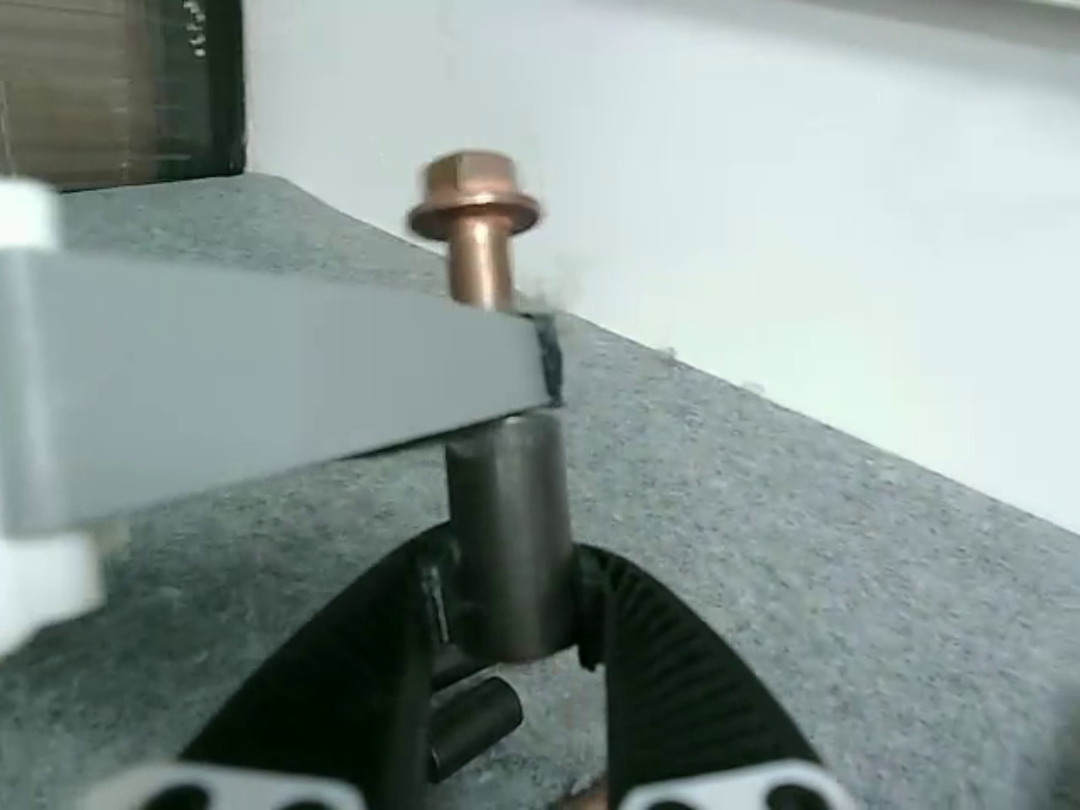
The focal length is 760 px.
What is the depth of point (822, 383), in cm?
46.9
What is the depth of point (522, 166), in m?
0.54
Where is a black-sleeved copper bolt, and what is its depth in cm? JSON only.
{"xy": [475, 206], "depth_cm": 11.6}
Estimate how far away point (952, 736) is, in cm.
27.7
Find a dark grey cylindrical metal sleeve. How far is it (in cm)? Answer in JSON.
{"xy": [503, 464], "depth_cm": 10.7}
